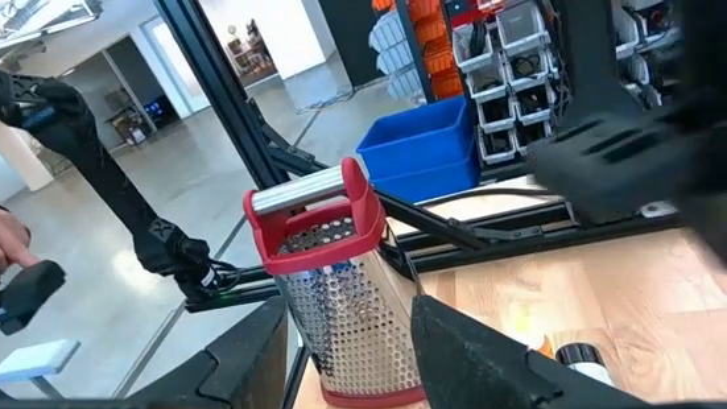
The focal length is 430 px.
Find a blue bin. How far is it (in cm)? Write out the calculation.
Location: (420, 139)
Edges: (362, 155), (470, 126)
Span in pixels = √((470 − 362)² + (155 − 126)²) = 112 px
Real span ≈ 54.1 cm
Depth = focal length × real span / span in pixels = 430 × 54.1 / 112 = 207.7 cm
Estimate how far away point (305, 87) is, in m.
4.866
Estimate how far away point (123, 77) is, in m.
5.030
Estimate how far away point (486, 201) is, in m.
0.636
